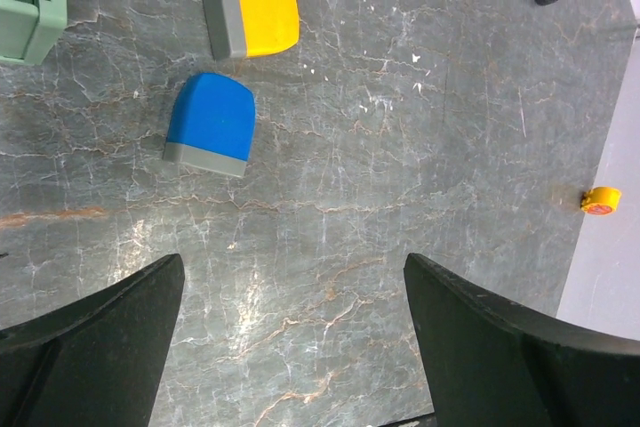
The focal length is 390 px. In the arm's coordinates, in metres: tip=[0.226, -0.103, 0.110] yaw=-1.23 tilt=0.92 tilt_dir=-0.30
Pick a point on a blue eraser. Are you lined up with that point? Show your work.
Blue eraser: at (212, 124)
Going straight down, the gripper lands at: (187, 220)
Gap right in the image ≈ 0.008 m
Gap up in the image ≈ 0.055 m
Image right, in the arm's axes = (cos(yaw), sin(yaw)) = (cos(-1.23), sin(-1.23)) = (0.334, -0.942)
Image up, in the arm's axes = (-sin(yaw), cos(yaw)) = (0.942, 0.334)
Move = gap right × image right + gap up × image up = 0.008 × (0.334, -0.942) + 0.055 × (0.942, 0.334) = (0.054, 0.011) m
New position = tip + move = (0.226, -0.103) + (0.054, 0.011) = (0.280, -0.092) m
Length of the move = √(0.054² + 0.011²) = 0.055 m
Lined up (within 0.02 m)? 0.055 ≥ 0.02, so no
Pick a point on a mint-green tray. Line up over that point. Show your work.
Mint-green tray: at (3, 30)
Going straight down, the gripper lands at: (187, 220)
Gap right in the image ≈ -0.081 m
Gap up in the image ≈ 0.080 m
Image right, in the arm's axes = (cos(yaw), sin(yaw)) = (cos(-1.23), sin(-1.23)) = (0.334, -0.942)
Image up, in the arm's axes = (-sin(yaw), cos(yaw)) = (0.942, 0.334)
Move = gap right × image right + gap up × image up = -0.081 × (0.334, -0.942) + 0.080 × (0.942, 0.334) = (0.048, 0.103) m
New position = tip + move = (0.226, -0.103) + (0.048, 0.103) = (0.274, 0.000) m
Length of the move = √(0.048² + 0.103²) = 0.114 m
Lined up before moving (within 0.02 m)? 0.114 ≥ 0.02, so no
